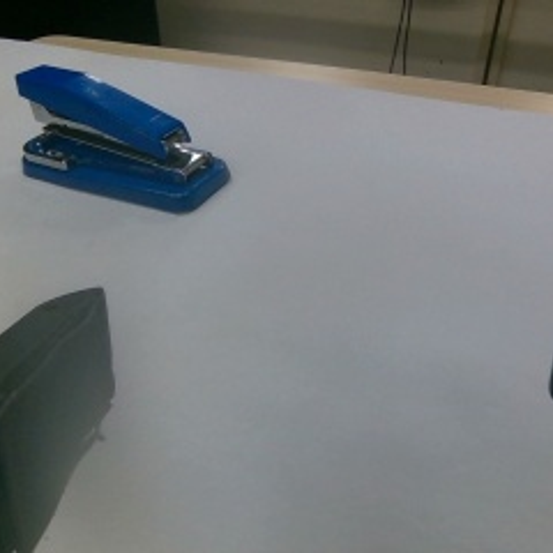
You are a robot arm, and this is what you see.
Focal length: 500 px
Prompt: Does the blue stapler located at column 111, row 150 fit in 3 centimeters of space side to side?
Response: No.

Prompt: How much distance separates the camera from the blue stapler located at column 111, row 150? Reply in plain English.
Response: From the lens, the blue stapler located at column 111, row 150 is about 0.287 meters away.

